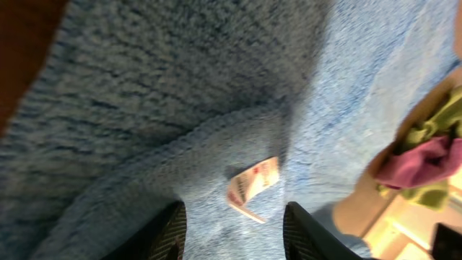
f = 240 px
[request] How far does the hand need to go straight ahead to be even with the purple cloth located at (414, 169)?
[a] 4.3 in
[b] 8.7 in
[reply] b
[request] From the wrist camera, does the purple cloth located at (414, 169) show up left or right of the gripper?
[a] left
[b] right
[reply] b
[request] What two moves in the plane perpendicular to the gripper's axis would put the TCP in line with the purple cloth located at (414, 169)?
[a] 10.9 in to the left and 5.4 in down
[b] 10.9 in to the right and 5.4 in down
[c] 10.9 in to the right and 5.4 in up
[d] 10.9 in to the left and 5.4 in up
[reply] b
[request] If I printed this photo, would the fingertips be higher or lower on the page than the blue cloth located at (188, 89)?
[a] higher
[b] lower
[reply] b
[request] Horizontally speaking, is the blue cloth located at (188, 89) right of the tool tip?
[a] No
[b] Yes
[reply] a
